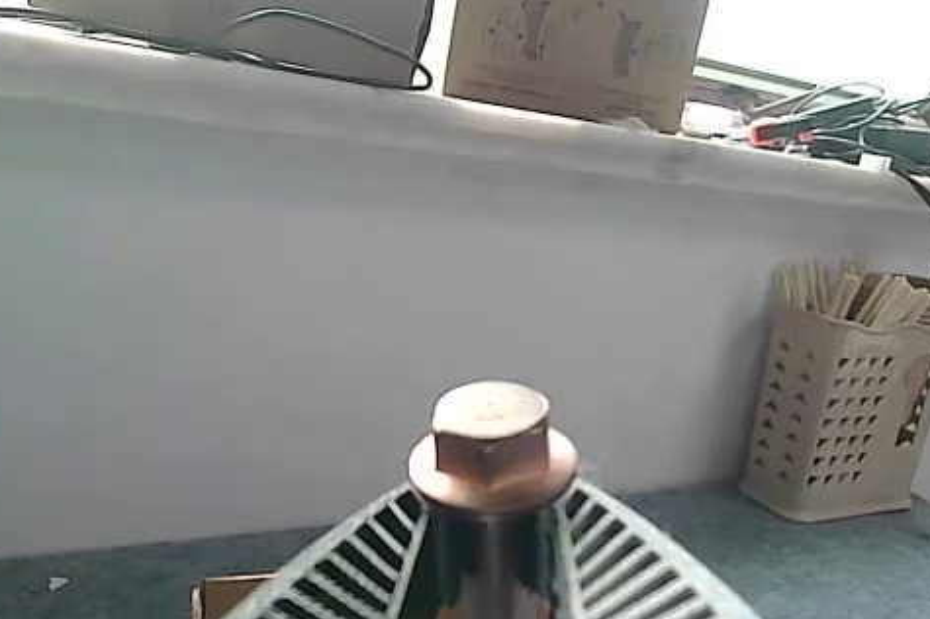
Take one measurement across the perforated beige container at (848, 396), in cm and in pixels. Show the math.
Physical size ≈ 14.1 cm
Edges: (760, 398), (927, 431)
Apparent size = √((927 - 760)² + (431 - 398)²) = 170 px
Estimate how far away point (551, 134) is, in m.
0.496
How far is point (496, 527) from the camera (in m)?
0.117
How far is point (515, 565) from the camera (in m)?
0.121
